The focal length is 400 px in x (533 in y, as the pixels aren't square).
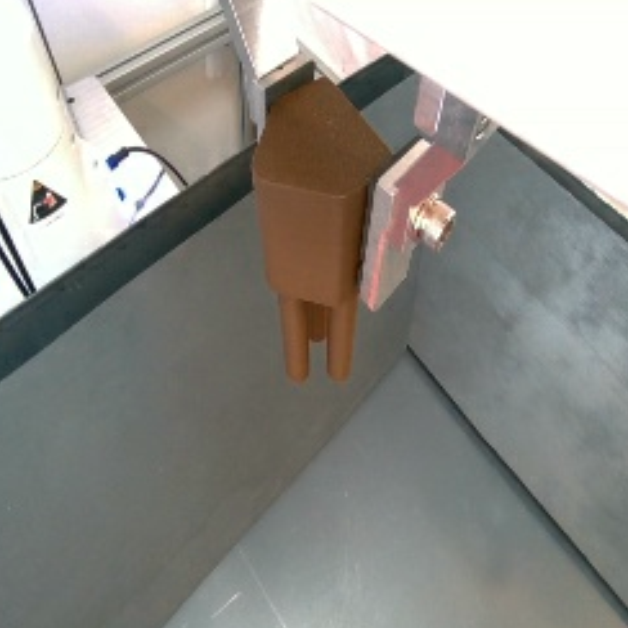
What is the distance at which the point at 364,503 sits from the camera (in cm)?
41.2

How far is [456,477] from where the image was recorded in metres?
0.432

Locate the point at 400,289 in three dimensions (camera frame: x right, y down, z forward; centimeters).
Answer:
(9.6, -2.1, 45.5)

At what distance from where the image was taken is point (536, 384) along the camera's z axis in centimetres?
41.7

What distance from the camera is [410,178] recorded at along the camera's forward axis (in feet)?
0.361

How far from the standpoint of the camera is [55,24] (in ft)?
2.110

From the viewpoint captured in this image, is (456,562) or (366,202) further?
(456,562)

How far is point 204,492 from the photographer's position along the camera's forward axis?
1.163ft

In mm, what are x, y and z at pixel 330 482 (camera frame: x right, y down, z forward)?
(17, 131, 417)

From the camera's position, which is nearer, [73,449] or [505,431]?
[73,449]

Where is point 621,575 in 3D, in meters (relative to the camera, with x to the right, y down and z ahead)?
(0.292, 0.186, 0.387)

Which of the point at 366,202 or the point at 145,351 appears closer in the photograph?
the point at 366,202

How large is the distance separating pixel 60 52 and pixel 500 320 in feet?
2.445

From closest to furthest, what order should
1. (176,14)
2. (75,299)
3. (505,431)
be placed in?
(75,299) → (505,431) → (176,14)

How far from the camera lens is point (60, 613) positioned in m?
0.299

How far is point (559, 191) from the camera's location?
40.8 cm

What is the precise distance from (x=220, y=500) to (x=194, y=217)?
0.647 ft

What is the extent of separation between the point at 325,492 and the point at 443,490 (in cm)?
12.5

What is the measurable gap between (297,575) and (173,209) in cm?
28.0

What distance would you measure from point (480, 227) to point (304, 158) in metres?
0.374

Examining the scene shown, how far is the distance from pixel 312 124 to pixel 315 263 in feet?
0.105

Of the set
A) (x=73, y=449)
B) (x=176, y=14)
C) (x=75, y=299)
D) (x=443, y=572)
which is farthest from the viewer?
(x=176, y=14)

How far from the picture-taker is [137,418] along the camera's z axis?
0.314 metres
